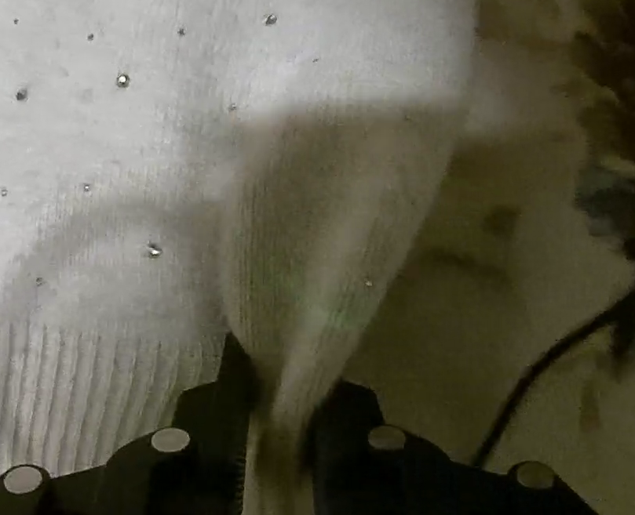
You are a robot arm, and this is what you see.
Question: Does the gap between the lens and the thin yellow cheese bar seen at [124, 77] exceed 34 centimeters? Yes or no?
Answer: I can't tell, because I don't see any thin yellow cheese bar.

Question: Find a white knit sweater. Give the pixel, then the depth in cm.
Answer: [81, 65], 14.0 centimeters

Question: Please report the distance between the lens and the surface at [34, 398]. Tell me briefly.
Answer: Approximately 13.1 centimeters.

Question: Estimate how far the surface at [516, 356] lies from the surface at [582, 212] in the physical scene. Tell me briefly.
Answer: I'd say 5.9 centimeters.

